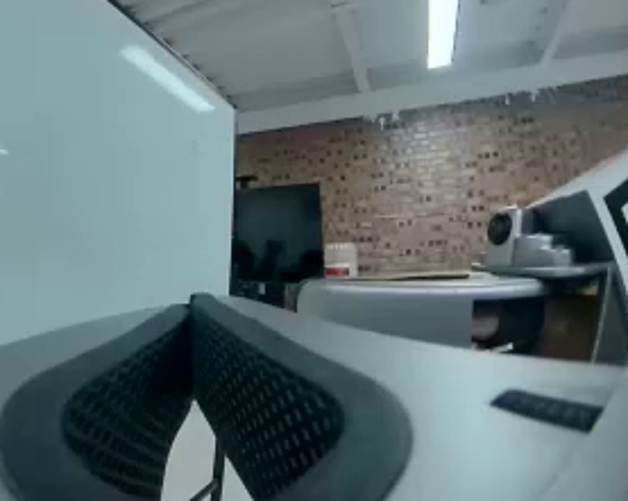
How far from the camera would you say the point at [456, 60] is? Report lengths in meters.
2.424
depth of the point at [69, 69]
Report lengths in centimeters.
39.1
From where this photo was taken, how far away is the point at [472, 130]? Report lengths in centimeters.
246.1
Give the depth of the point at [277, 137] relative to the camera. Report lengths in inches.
115.1
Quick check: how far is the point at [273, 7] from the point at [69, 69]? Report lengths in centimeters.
191.5
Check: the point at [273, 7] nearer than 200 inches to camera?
Yep
